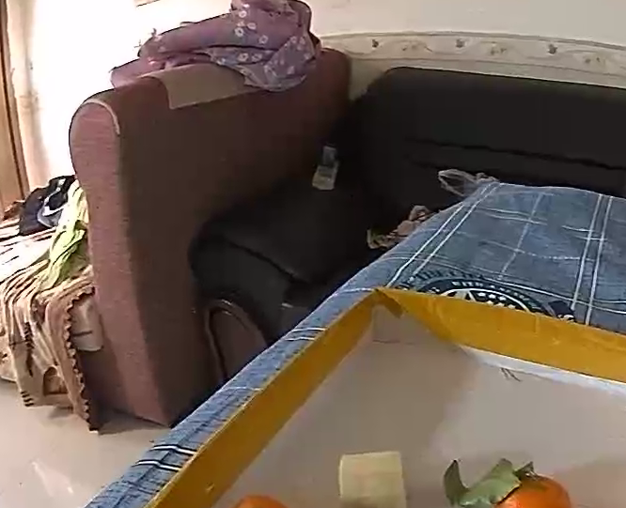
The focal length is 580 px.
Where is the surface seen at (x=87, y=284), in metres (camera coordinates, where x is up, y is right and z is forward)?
(-0.051, -0.645, 1.571)

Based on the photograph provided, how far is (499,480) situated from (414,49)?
1826mm

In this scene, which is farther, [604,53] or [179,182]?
[604,53]

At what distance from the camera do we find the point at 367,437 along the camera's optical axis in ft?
1.080

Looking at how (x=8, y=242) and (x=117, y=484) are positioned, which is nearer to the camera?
(x=117, y=484)

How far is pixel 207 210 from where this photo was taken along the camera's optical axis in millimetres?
1505

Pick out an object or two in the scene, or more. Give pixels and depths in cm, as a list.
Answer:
- yellow tray [537, 334]: 37.1 cm

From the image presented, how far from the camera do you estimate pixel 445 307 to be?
15.86 inches

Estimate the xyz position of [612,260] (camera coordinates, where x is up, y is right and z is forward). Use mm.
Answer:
(4, 308, 549)

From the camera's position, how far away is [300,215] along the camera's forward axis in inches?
59.37

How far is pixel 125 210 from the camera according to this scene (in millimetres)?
1313

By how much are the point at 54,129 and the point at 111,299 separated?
1951mm

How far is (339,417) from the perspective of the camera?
34.8 centimetres

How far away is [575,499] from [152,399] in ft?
4.683

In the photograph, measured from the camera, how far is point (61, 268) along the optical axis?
1720mm

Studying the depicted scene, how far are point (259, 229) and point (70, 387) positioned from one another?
0.769 m

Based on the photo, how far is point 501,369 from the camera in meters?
0.380
